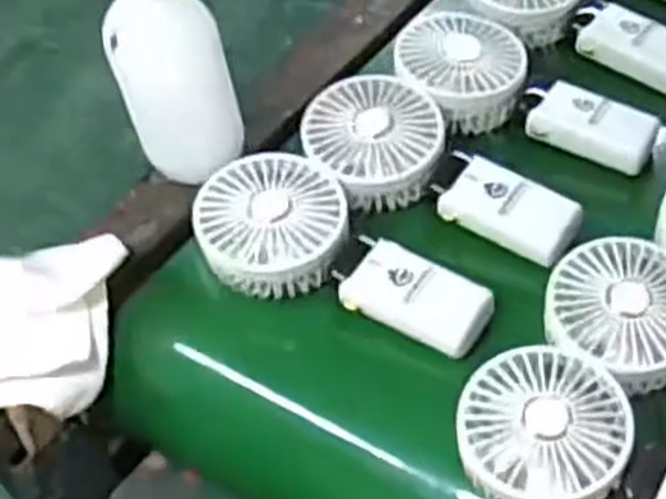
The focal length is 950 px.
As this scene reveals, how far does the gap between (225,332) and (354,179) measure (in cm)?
12.8

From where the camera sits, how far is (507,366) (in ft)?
1.589

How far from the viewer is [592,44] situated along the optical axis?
0.685 metres

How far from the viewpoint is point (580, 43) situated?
69.0 centimetres

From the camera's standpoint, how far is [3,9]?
2252 mm

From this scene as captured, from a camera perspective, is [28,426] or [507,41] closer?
[28,426]

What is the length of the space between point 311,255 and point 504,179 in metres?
0.129

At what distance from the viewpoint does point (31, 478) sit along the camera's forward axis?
23.93 inches

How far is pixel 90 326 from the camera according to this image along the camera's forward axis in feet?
1.933

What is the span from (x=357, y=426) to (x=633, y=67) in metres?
0.322

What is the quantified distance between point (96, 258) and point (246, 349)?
0.105 metres

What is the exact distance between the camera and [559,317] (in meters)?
0.510

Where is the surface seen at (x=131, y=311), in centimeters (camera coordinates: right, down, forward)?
(-12.2, 4.1, 61.7)

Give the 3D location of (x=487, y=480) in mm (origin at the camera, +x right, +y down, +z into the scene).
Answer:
(76, 113, 452)

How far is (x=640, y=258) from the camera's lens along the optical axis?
1.731 ft

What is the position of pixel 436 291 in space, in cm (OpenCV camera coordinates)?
(6.0, 2.5, 54.9)

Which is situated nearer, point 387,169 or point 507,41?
point 387,169

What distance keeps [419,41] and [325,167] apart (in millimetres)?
123

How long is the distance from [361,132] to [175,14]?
126 millimetres

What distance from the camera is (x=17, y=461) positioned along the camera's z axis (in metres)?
0.596
